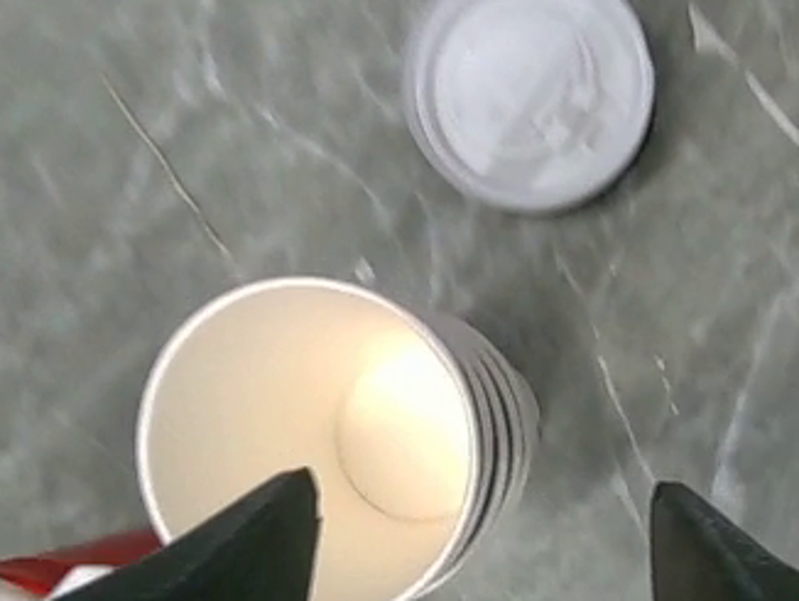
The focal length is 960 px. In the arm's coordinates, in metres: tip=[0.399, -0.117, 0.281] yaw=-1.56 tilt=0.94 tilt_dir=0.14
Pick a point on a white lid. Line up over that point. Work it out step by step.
White lid: pixel (530, 65)
Where the gripper would land: (621, 456)
Error right in the image: about -0.029 m
Error up in the image: about 0.148 m
Image right, in the arm's axes = (cos(yaw), sin(yaw)) = (cos(-1.56), sin(-1.56)) = (0.011, -1.000)
Image up, in the arm's axes = (-sin(yaw), cos(yaw)) = (1.000, 0.011)
Move = error right * image right + error up * image up = -0.029 * (0.011, -1.000) + 0.148 * (1.000, 0.011) = (0.148, 0.031) m
Goal = tip + move = (0.399, -0.117) + (0.148, 0.031) = (0.547, -0.086) m
Distance to move = sqrt(0.148^2 + 0.031^2) = 0.151 m
Lined up to begin with (within 0.02 m)? 0.151 >= 0.02, so no
